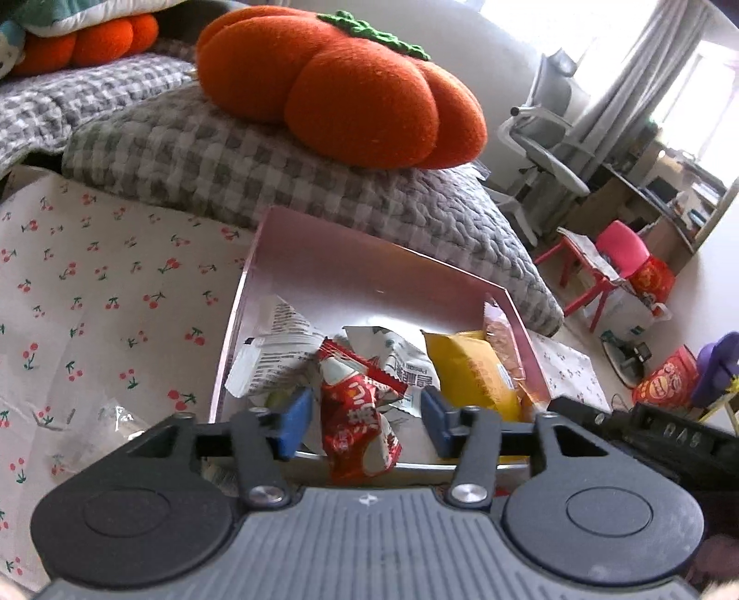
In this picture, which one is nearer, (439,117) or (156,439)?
(156,439)

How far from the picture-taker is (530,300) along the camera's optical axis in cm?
39.9

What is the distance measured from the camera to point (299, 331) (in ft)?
0.61

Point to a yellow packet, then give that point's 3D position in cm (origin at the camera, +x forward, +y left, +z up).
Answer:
[466,373], at (23.4, -7.1, -4.2)

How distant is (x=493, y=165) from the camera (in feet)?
6.77

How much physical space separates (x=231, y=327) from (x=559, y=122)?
1788 millimetres

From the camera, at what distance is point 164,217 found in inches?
10.12

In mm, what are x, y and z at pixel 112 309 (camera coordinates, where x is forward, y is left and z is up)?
(187, 172, 3)

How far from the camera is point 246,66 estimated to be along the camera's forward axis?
228 mm

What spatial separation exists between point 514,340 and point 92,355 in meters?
0.33

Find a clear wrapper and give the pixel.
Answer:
(111, 416)

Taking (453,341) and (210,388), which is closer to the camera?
(210,388)

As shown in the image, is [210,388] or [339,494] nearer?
[339,494]

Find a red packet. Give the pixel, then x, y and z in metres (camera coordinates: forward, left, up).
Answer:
(355, 416), at (0.143, 0.005, -0.044)

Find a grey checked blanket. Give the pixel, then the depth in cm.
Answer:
(257, 171), 28.0 cm

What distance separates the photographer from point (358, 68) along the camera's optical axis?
0.765 ft

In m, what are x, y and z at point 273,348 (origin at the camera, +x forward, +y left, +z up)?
(0.174, 0.048, -0.018)

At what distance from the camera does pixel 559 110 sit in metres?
1.51

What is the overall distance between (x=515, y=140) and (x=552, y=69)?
0.55 meters

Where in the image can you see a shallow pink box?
(351, 272)

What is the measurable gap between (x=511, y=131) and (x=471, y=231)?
1.53 metres

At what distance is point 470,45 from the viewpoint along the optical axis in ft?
4.87

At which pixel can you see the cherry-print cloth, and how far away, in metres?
(101, 296), 0.188 metres
